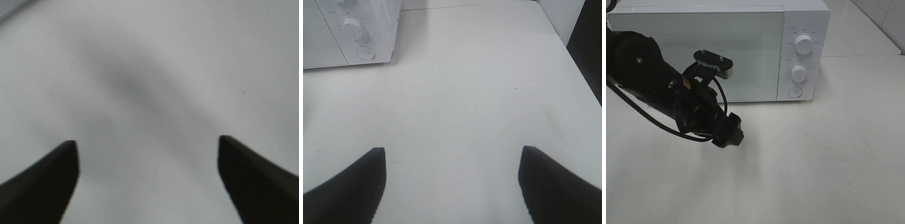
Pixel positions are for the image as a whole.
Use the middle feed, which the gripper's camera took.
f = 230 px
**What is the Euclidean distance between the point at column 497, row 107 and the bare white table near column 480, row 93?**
About 0.045m

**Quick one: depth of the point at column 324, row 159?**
About 0.396m

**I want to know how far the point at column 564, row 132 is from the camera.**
About 0.403m

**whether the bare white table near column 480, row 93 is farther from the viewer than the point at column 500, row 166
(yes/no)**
Yes

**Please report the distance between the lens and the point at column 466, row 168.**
About 0.370m

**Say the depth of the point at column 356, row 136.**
About 0.421m

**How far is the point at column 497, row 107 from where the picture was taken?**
About 0.445m

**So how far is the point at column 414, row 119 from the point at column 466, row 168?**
About 0.136m

